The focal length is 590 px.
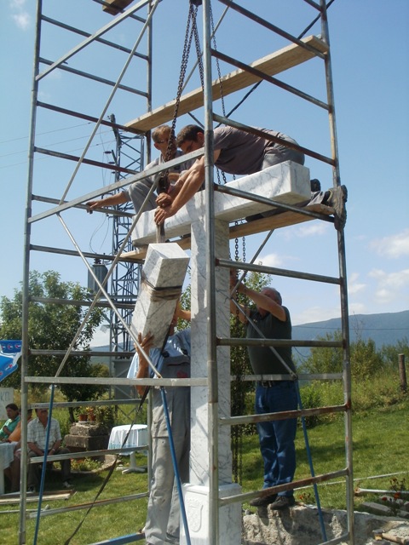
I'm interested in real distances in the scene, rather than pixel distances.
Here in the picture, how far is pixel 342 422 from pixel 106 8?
1054 centimetres

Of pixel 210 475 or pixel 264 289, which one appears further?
pixel 264 289

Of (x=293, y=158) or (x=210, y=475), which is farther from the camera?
(x=293, y=158)

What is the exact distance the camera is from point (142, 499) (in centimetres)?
788

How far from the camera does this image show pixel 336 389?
16.9 m

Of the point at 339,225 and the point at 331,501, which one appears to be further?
the point at 331,501

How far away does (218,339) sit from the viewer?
135 inches

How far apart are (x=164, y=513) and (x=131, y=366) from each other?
2.25 meters

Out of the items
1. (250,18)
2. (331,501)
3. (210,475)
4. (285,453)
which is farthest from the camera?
(331,501)

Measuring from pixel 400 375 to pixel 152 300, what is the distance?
13.5 meters

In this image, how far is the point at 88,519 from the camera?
23.0 ft

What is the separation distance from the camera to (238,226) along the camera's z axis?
488cm

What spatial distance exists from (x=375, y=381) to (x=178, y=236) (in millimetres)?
12987

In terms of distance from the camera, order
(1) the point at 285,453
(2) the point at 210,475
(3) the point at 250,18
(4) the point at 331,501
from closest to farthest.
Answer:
(2) the point at 210,475, (3) the point at 250,18, (1) the point at 285,453, (4) the point at 331,501

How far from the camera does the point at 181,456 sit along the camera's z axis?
15.6ft

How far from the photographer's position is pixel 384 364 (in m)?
23.0

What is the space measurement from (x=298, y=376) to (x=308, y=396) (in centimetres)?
1081

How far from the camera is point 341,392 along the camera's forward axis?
54.2 ft

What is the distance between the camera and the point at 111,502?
5.29 m

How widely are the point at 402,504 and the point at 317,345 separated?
2490 mm

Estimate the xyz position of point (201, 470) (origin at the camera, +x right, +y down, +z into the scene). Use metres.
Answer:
(-0.02, 1.38, 4.11)

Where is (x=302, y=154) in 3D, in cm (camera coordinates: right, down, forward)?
(74, -89, 441)

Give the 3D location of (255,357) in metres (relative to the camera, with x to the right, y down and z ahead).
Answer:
(0.44, 0.74, 5.12)
